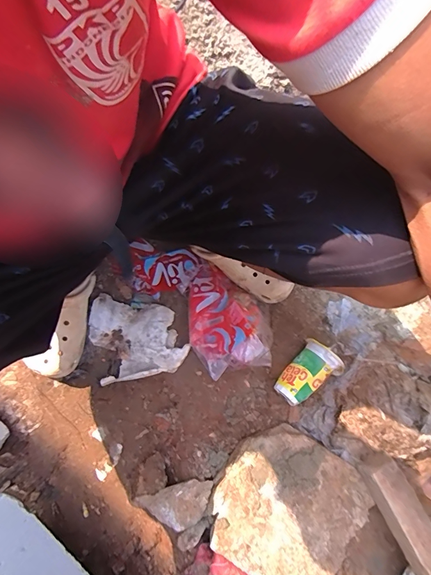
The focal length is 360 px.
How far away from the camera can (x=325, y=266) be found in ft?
0.89

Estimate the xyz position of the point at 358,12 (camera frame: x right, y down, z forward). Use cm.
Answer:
(5.3, -10.2, 14.0)

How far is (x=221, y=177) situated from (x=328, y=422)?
0.41 meters

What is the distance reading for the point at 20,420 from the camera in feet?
1.84

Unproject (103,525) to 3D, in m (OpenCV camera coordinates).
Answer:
(-0.174, 0.370, 0.547)

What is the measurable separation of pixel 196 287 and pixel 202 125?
288mm

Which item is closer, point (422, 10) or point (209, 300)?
point (422, 10)

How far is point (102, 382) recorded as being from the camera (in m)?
0.59

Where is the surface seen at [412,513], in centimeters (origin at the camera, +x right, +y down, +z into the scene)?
(24.1, 27.7, 43.9)

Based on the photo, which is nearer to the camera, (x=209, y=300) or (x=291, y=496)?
(x=291, y=496)

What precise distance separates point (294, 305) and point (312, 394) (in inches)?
5.79

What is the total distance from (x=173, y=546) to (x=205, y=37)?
813mm

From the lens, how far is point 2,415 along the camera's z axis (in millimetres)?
558

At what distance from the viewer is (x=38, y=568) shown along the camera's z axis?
40.6cm

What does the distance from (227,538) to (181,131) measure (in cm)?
50.9

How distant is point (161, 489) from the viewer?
514 mm

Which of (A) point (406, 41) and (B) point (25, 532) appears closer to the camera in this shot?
(A) point (406, 41)

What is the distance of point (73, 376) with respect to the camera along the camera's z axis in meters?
0.59

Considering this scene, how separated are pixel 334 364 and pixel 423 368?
0.485ft

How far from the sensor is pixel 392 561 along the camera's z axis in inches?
21.35

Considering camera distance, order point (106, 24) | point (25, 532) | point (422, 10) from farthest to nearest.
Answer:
point (25, 532)
point (106, 24)
point (422, 10)

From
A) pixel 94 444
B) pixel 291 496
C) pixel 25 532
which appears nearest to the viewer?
pixel 25 532

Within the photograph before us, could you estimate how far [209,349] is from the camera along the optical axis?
54.3 cm
